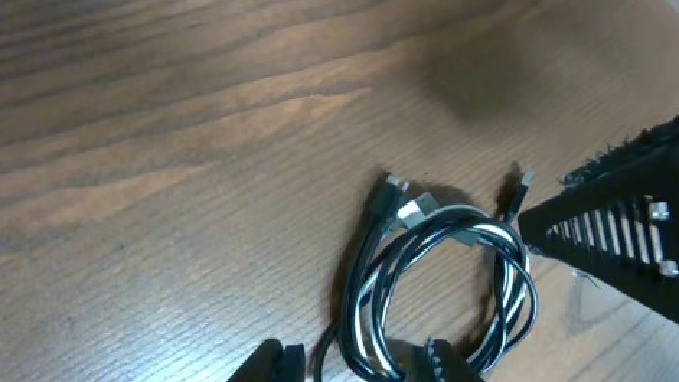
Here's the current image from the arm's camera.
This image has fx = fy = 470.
**How far does the camera sit from the point at (580, 231)?**
179 mm

**checking depth order, the point at (537, 188) or the point at (179, 36) nearer the camera?**
the point at (179, 36)

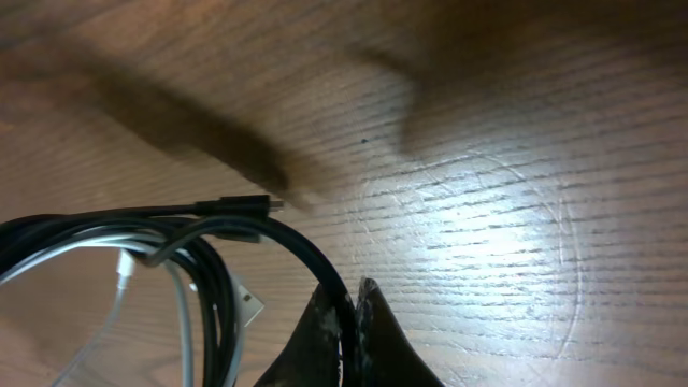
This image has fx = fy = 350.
**How far does the camera sit from the point at (46, 131)?**
195 mm

**checking depth order, the point at (490, 118) or the point at (116, 173) nearer the camera?**
the point at (490, 118)

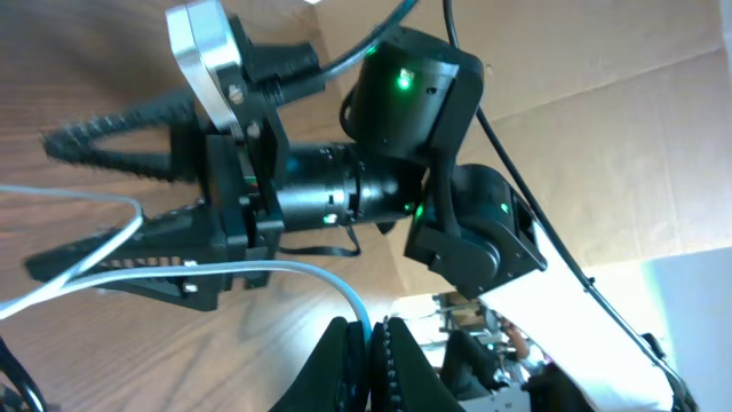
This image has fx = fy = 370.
**How far does the camera sit from the point at (480, 371)?**
1887 mm

**checking depth order, the point at (111, 268) or the point at (650, 157) nearer the camera?**
the point at (111, 268)

